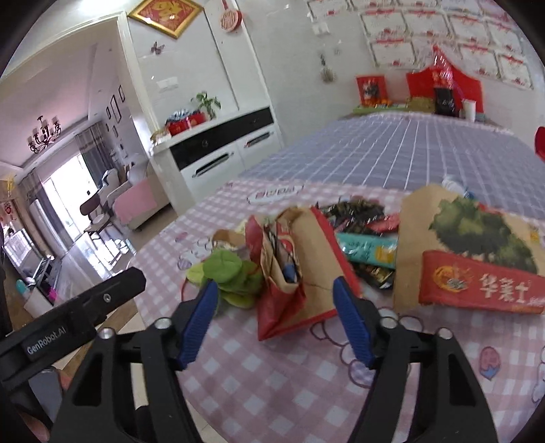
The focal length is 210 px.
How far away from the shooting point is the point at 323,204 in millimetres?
275

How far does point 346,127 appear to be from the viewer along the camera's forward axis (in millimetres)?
635

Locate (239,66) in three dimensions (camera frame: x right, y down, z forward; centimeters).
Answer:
(-28.0, -130.4, 131.5)

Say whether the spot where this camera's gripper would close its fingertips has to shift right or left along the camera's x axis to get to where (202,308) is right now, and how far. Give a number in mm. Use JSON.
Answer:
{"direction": "left", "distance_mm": 36}

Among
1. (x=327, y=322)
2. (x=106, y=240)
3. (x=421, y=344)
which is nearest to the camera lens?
(x=421, y=344)

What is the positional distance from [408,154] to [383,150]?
0.060 meters

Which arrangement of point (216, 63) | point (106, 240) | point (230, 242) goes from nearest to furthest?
1. point (230, 242)
2. point (216, 63)
3. point (106, 240)

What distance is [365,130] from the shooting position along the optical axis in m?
0.556

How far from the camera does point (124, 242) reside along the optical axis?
93.66 inches

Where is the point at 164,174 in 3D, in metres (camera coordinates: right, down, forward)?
(-0.717, -0.351, 1.212)

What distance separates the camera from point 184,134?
995mm

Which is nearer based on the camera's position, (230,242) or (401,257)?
(401,257)

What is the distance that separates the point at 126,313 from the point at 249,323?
1635 millimetres

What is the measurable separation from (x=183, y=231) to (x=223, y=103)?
1572 mm

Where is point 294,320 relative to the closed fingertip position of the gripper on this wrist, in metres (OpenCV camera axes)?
(0.012, 0.024, 0.000)

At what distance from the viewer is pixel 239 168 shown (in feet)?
4.377

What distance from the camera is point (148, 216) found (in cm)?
248.2

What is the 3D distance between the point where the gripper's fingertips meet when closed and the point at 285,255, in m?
0.023

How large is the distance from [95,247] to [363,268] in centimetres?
387.8

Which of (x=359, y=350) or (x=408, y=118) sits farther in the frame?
(x=408, y=118)

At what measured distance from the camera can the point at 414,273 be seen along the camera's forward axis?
0.115 meters

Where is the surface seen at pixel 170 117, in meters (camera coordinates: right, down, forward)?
(-0.645, -0.686, 1.054)

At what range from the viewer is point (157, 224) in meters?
2.448

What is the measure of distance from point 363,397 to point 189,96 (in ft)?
5.634

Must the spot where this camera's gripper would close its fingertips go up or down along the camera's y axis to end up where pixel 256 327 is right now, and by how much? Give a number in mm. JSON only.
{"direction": "down", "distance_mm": 44}

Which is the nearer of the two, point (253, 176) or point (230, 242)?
point (230, 242)

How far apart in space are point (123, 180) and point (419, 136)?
5.451 m
